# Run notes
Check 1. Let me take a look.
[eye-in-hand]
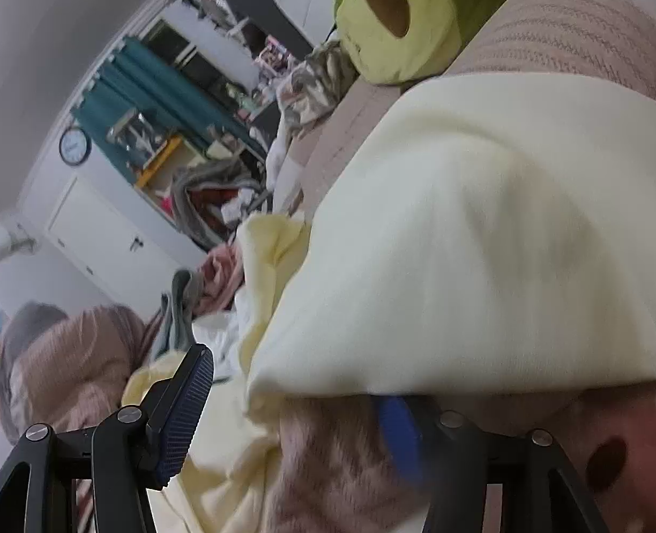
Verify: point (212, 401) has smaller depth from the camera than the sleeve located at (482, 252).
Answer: Nope
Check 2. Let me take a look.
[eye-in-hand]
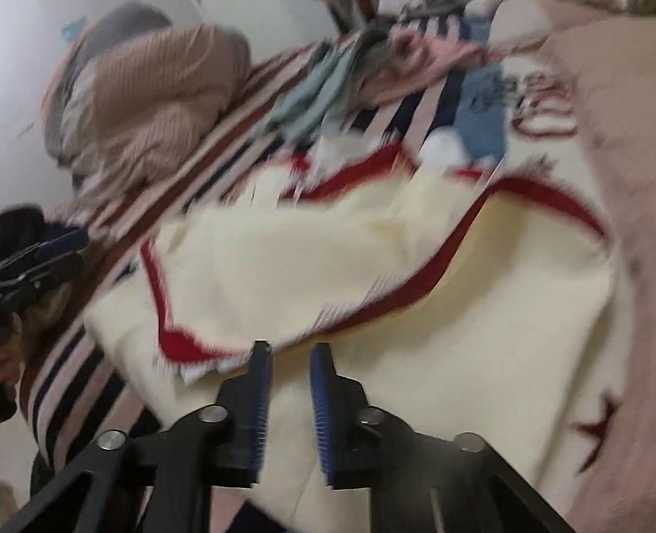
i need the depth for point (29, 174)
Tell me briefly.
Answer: Close to 59.0 in.
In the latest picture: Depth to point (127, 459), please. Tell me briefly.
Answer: Looks like 2.2 in.
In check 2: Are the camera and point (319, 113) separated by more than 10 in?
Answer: Yep
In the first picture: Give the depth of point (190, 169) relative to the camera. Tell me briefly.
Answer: The camera is 77.0 in from point (190, 169).
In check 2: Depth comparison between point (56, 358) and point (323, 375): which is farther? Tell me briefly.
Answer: Point (56, 358) sits farther back.
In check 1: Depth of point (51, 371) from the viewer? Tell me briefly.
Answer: The depth is 25.2 in.
